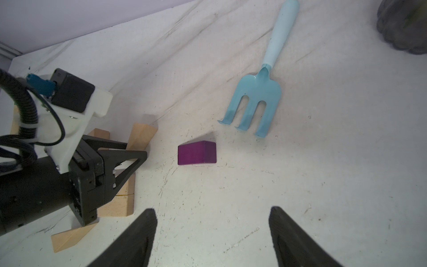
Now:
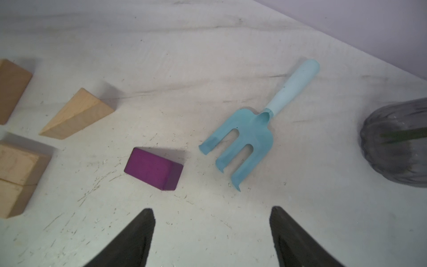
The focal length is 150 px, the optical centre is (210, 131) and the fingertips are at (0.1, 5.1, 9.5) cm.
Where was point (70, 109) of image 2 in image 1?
[132, 138]
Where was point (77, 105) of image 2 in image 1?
[135, 133]
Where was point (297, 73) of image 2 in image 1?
[278, 20]
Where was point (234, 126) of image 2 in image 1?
[242, 93]
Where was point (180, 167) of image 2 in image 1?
[214, 145]
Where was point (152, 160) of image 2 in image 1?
[191, 147]
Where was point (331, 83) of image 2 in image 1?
[321, 6]
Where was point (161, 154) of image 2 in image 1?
[196, 141]
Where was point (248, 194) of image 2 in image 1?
[277, 140]
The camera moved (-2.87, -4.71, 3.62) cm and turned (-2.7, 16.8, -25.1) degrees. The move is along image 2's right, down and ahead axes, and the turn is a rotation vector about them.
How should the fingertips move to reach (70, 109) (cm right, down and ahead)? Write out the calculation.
Same point in image 1: (132, 138)
Lens distortion: small, but non-square pixels can throw off triangulation
Estimated depth ≈ 16.2 cm
Right of the camera ≈ -15.2 cm
Down from the camera ≈ -2.2 cm
From the fingertips = (right, down, depth) - fingertips = (-15.2, -2.2, 16.2) - (0.1, 5.1, 9.5) = (-15.3, -7.3, 6.7) cm
Between the fingers? no
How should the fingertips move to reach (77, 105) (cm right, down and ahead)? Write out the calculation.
Same point in image 1: (135, 133)
Lens distortion: small, but non-square pixels can throw off triangulation
Estimated depth ≈ 16.3 cm
Right of the camera ≈ -14.5 cm
Down from the camera ≈ -2.6 cm
From the fingertips = (right, down, depth) - fingertips = (-14.5, -2.6, 16.3) - (0.1, 5.1, 9.5) = (-14.6, -7.7, 6.8) cm
Between the fingers? no
